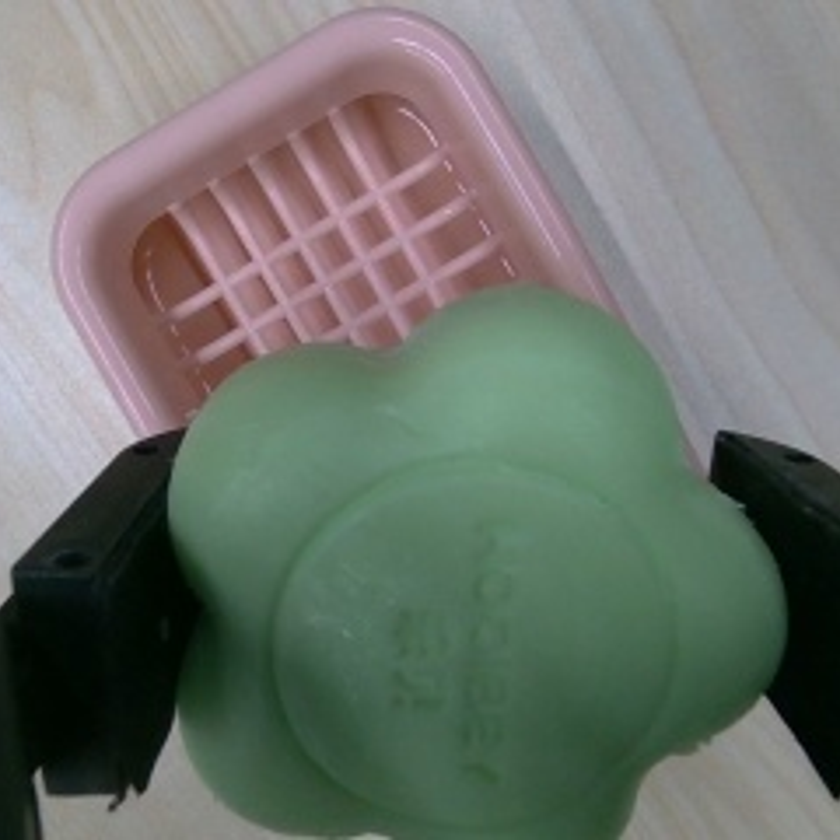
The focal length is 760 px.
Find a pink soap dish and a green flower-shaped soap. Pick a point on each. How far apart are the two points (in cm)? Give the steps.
Pink soap dish: pixel (337, 201), depth ≈ 14.8 cm
Green flower-shaped soap: pixel (491, 628), depth ≈ 6.6 cm
Difference across the image ≈ 6.3 cm
Depth difference = 14.8 − 6.6 = 8.2 cm
Total distance = √(difference across the image² + depth difference²) = √(6.3² + 8.2²) = 10.3 cm
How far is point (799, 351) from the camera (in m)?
0.163
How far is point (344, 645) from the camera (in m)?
0.068
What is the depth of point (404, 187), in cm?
14.7
